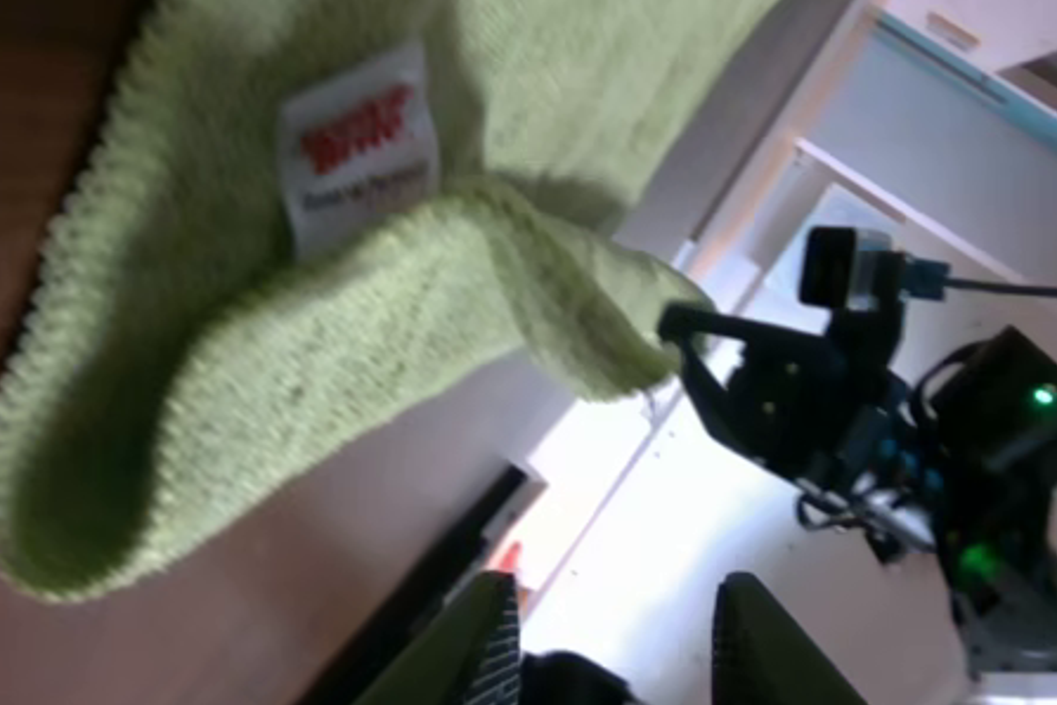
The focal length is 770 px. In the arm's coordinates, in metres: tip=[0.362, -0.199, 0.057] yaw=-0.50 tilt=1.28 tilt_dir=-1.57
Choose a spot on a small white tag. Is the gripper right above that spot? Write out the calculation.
Small white tag: pixel (358, 147)
Where the gripper would land: (186, 334)
Offset right in the picture: about 0.032 m
Offset up in the picture: about -0.001 m
Picture right, in the arm's axes = (cos(yaw), sin(yaw)) = (cos(-0.50), sin(-0.50)) = (0.878, -0.479)
Picture up, in the arm's axes = (-sin(yaw), cos(yaw)) = (0.479, 0.878)
Move = offset right * picture right + offset up * picture up = 0.032 * (0.878, -0.479) + (-0.001) * (0.479, 0.878) = (0.028, -0.016) m
New position = tip + move = (0.362, -0.199) + (0.028, -0.016) = (0.390, -0.215) m
Length of the move = sqrt(0.028^2 + (-0.016)^2) = 0.032 m
Lined up (within 0.02 m)? 0.032 >= 0.02, so no
